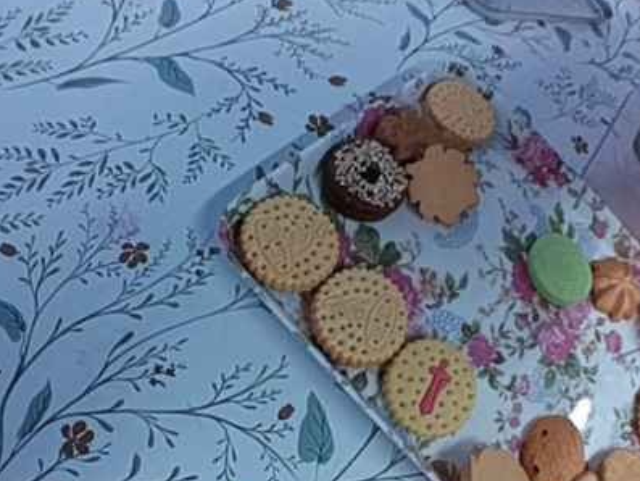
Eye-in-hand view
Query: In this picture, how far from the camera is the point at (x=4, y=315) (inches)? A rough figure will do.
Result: 9
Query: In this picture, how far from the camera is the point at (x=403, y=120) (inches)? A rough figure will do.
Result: 12
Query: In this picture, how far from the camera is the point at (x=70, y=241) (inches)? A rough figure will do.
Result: 10
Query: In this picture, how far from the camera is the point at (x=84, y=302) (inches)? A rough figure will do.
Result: 9
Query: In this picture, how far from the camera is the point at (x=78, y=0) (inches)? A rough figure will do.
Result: 12
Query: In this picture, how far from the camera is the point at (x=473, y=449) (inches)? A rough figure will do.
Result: 10
